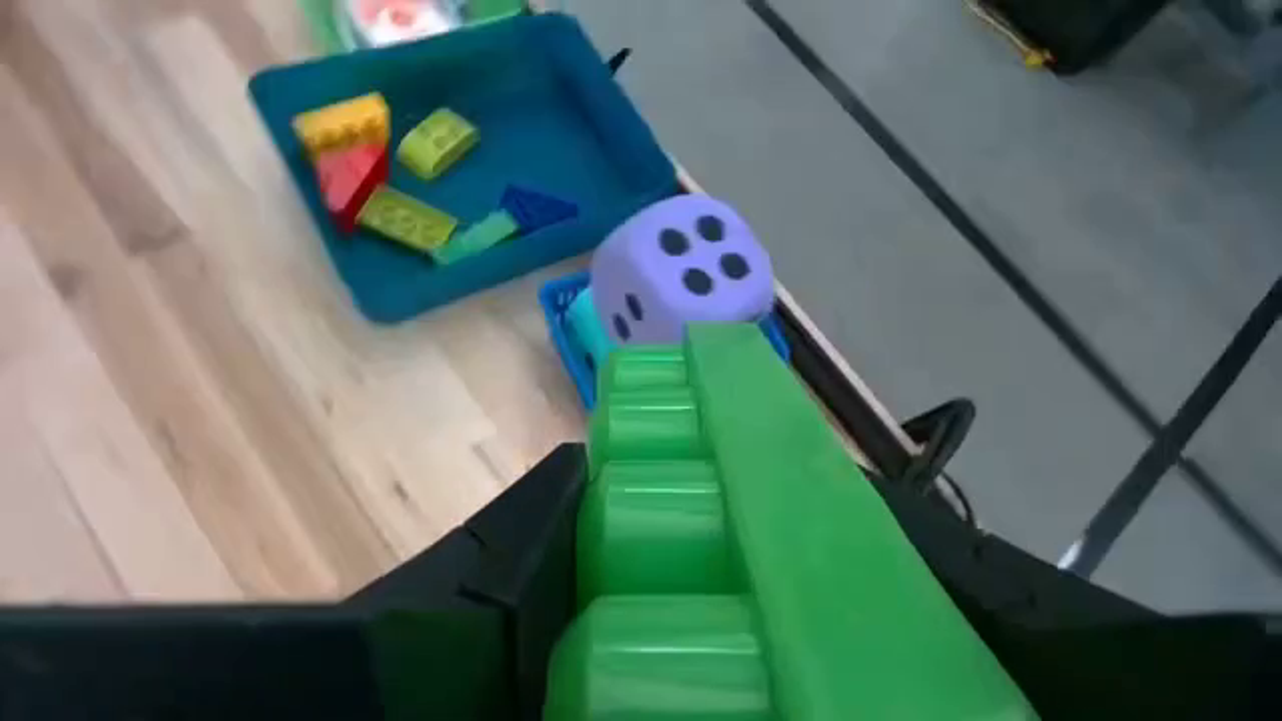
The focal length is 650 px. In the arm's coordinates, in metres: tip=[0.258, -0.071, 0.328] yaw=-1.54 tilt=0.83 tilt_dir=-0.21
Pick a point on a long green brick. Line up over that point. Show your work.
Long green brick: at (712, 509)
Going straight down, the gripper lands at: (705, 473)
Error right in the picture ≈ -0.007 m
Error up in the picture ≈ -0.011 m
Picture right, in the arm's axes = (cos(yaw), sin(yaw)) = (cos(-1.54), sin(-1.54)) = (0.031, -1.000)
Picture up, in the arm's axes = (-sin(yaw), cos(yaw)) = (1.000, 0.031)
Move = error right × picture right + error up × picture up = -0.007 × (0.031, -1.000) + (-0.011) × (1.000, 0.031) = (-0.011, 0.007) m
Target = tip + move = (0.258, -0.071) + (-0.011, 0.007) = (0.247, -0.064) m
Distance to move = √((-0.011)² + 0.007²) = 0.013 m
Already lined up (within 0.02 m)? 0.013 < 0.02, so yes
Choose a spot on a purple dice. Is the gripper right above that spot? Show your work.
Purple dice: at (686, 265)
Going straight down, the gripper lands at: (705, 473)
Error right in the picture ≈ 0.059 m, after correcting for the viewing angle (in raw pixels, the point is left of the landing spot)
Error up in the picture ≈ 0.165 m
Picture right, in the arm's axes = (cos(yaw), sin(yaw)) = (cos(-1.54), sin(-1.54)) = (0.031, -1.000)
Picture up, in the arm's axes = (-sin(yaw), cos(yaw)) = (1.000, 0.031)
Move = error right × picture right + error up × picture up = 0.059 × (0.031, -1.000) + 0.165 × (1.000, 0.031) = (0.167, -0.054) m
Target = tip + move = (0.258, -0.071) + (0.167, -0.054) = (0.425, -0.125) m
Distance to move = √(0.167² + (-0.054)²) = 0.176 m
Lined up (within 0.02 m)? 0.176 ≥ 0.02, so no
